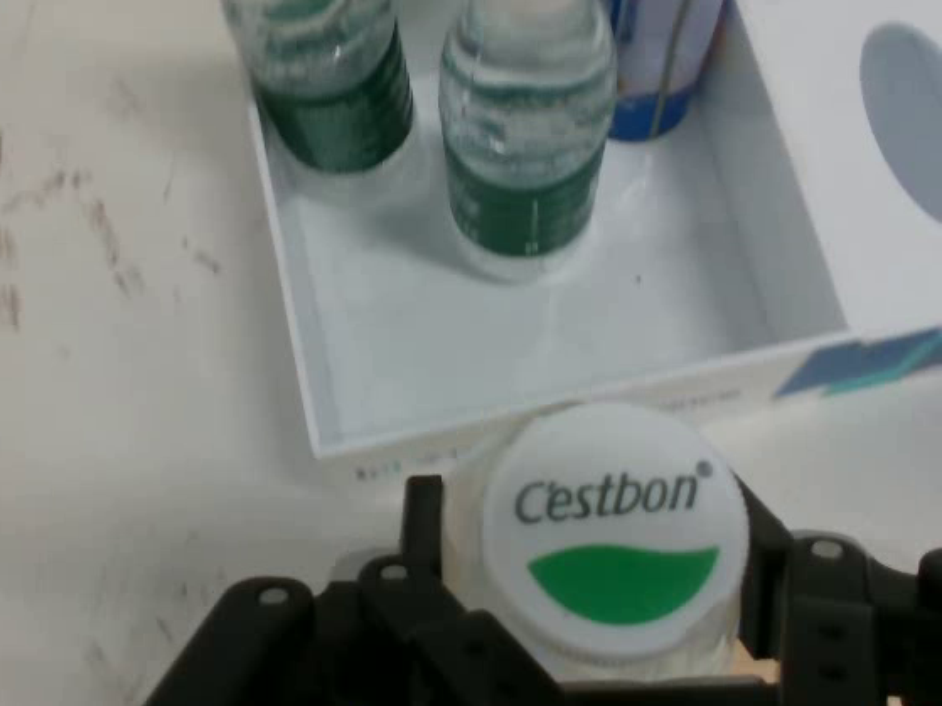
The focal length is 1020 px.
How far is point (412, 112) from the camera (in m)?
0.44
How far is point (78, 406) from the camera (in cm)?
45.7
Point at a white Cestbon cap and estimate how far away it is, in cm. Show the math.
Pixel: (612, 533)
Endpoints: (444, 542), (749, 542)
Apparent size = 749 - 444 = 305 px
Actual size ~ 4.6 cm
Distance from the camera = focal length * actual size / apparent size = 1020 * 4.6 / 305 = 15.4 cm
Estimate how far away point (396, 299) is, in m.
0.46
